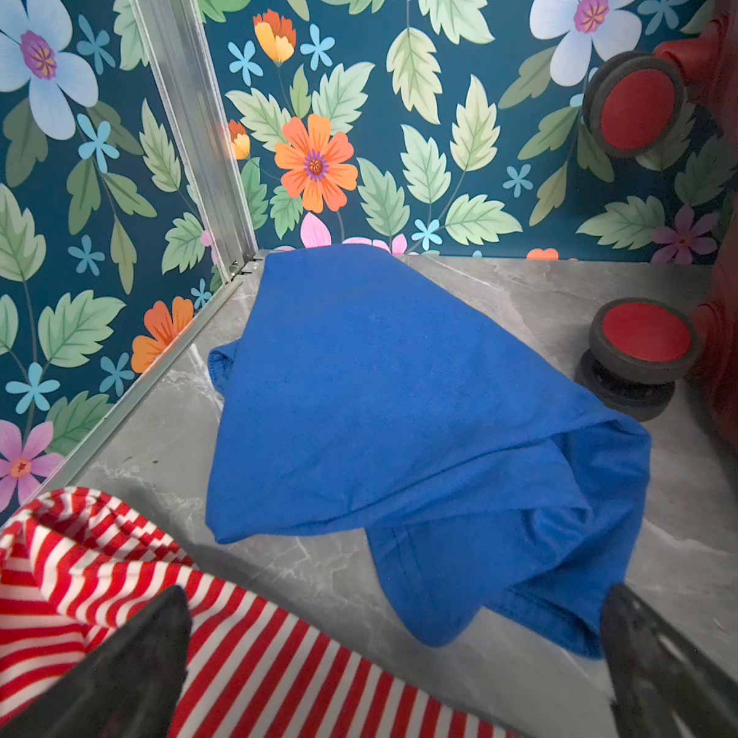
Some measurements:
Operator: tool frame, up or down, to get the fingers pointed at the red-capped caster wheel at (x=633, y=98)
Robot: In the gripper frame, pointing straight at the red-capped caster wheel at (x=633, y=98) requires the gripper to move up.
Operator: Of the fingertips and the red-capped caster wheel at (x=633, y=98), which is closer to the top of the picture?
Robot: The red-capped caster wheel at (x=633, y=98) is nearer the top of the picture than the fingertips.
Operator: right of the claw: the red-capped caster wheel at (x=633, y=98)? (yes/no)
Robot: yes
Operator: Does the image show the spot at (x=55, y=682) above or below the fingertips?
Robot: The spot at (x=55, y=682) appears below the fingertips in the image.
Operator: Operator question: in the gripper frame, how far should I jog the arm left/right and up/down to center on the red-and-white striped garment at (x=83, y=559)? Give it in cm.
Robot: Move the gripper 12.4 cm left and 4.8 cm down.
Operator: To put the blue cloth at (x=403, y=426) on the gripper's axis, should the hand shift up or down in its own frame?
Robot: To aim directly at the blue cloth at (x=403, y=426), the end effector must shift, in its own frame, down.
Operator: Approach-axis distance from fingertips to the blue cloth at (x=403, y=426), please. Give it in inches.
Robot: Estimated 5.1 in.
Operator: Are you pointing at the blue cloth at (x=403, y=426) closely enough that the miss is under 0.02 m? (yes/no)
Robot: no
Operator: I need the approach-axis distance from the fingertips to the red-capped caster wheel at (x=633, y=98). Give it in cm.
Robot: Roughly 26.2 cm.
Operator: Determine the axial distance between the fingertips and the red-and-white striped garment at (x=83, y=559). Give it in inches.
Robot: About 2.2 in.
